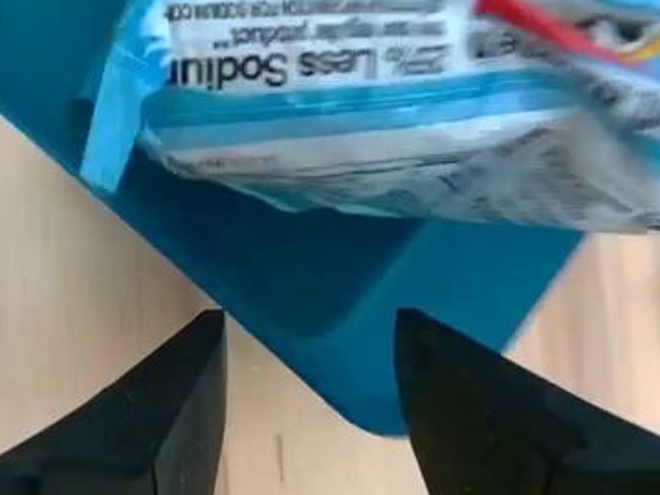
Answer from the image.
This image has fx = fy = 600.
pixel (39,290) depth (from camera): 15.5 cm
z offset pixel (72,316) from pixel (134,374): 8.2 cm
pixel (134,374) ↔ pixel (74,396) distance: 9.5 cm
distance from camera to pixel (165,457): 6.1 cm
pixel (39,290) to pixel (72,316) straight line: 1.1 cm
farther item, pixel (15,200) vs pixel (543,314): pixel (543,314)
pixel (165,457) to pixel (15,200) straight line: 12.2 cm
